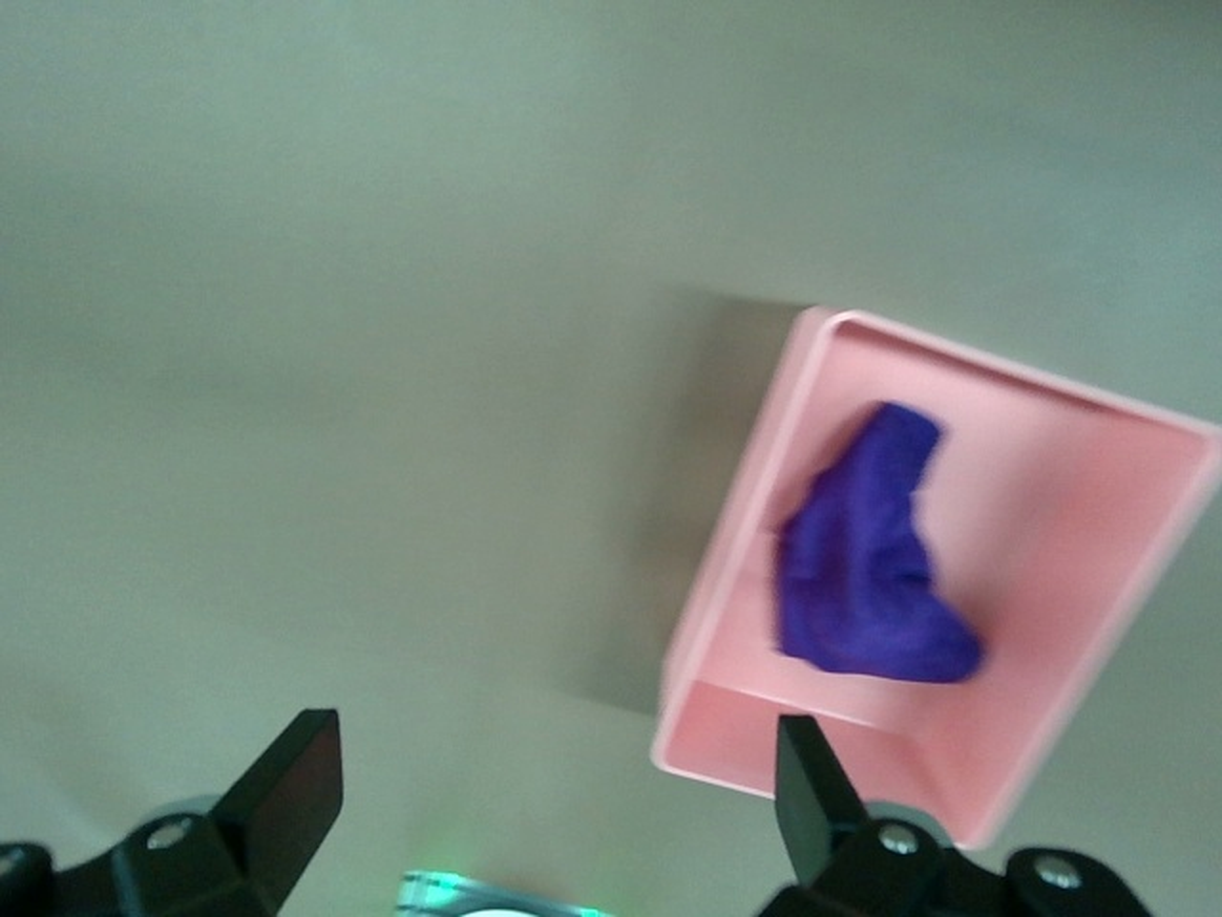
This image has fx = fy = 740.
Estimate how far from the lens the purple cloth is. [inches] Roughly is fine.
20 inches
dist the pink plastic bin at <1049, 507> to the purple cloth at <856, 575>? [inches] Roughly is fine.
6 inches
